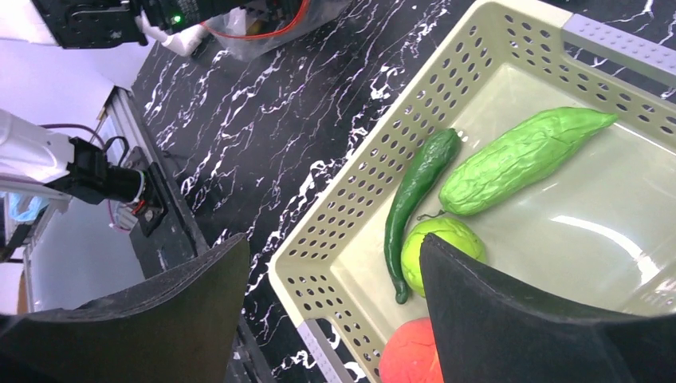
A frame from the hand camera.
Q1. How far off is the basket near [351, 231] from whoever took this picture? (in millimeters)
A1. 353 millimeters

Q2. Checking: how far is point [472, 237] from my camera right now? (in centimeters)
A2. 25.7 centimeters

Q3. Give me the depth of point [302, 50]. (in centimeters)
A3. 47.0 centimeters

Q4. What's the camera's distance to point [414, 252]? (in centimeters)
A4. 25.9 centimeters

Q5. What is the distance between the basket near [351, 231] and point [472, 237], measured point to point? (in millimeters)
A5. 129 millimeters

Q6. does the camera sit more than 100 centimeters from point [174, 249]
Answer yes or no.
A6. No

